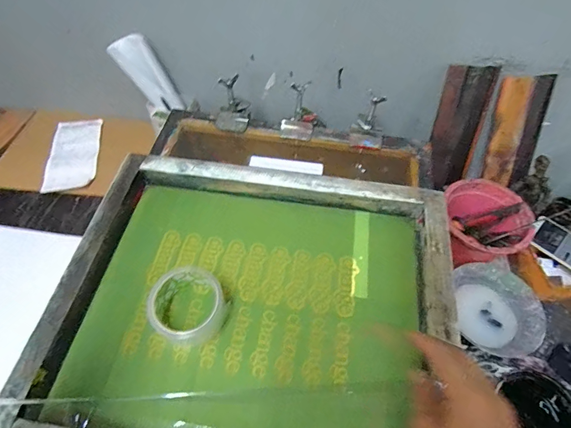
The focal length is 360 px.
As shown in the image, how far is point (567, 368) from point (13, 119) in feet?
4.210

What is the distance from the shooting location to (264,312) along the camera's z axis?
0.494 meters

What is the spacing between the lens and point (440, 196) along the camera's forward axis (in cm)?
55.5

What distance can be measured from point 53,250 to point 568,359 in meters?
0.994

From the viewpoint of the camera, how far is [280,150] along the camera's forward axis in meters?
0.771

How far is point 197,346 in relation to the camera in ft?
1.535

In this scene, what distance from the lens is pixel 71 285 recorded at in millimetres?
463

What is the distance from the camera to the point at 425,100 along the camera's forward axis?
738mm

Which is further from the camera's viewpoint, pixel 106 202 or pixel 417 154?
pixel 417 154

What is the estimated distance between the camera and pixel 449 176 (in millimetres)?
728

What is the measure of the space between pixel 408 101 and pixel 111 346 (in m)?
0.678

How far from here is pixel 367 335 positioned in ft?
1.571

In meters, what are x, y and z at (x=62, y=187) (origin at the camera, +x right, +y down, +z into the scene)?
(-0.486, -0.059, 0.788)

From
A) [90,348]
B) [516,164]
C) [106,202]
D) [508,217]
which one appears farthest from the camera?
[516,164]

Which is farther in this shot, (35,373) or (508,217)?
(508,217)

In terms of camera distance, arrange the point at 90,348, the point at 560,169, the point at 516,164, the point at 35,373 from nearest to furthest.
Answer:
the point at 35,373, the point at 90,348, the point at 516,164, the point at 560,169

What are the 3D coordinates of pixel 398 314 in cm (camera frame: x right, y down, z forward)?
(15.5, 13.7, 49.5)

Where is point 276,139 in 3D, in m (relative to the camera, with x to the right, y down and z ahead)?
(-0.017, -0.143, 0.695)

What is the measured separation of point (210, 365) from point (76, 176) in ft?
1.883

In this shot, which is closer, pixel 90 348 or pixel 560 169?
pixel 90 348

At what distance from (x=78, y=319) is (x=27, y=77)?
2.843ft

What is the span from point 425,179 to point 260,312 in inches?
14.20

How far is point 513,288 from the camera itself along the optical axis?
0.627m
